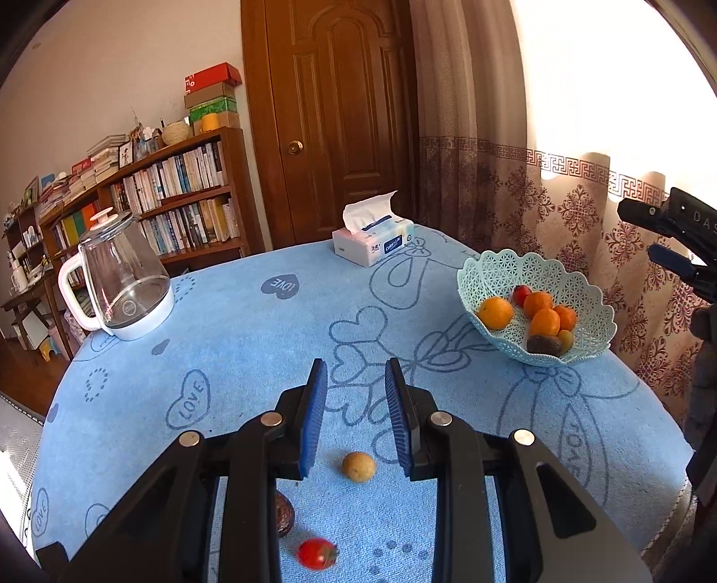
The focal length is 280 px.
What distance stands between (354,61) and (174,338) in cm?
136.2

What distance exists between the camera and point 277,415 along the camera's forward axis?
0.246ft

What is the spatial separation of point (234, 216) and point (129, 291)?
0.92 meters

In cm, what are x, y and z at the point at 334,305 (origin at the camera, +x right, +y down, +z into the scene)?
(-3.0, 1.3, 37.6)

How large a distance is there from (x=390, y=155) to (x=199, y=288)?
1.14 meters

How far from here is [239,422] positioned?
23.0 cm

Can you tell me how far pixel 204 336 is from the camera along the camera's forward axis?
339mm

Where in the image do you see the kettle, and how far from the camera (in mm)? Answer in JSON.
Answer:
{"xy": [119, 276], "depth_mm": 312}

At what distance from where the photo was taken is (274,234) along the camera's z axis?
4.591ft

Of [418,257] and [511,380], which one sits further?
[418,257]

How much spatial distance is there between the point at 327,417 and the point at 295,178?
1267 mm

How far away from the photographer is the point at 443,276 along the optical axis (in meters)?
0.41

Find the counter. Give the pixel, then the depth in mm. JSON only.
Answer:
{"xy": [251, 341], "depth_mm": 326}

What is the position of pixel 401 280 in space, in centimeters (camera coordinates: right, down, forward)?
(6.9, -2.4, 41.3)

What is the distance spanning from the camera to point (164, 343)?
32.4 cm

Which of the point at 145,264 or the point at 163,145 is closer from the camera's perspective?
the point at 145,264

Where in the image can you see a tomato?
(316, 554)

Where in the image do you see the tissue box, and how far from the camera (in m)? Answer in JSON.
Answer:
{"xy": [374, 245], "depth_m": 0.449}

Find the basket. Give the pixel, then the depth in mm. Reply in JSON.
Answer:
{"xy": [536, 280], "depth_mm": 344}

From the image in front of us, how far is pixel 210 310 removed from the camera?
15.36 inches

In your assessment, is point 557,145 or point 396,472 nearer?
point 396,472

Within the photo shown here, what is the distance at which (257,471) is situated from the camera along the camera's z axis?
5.3cm
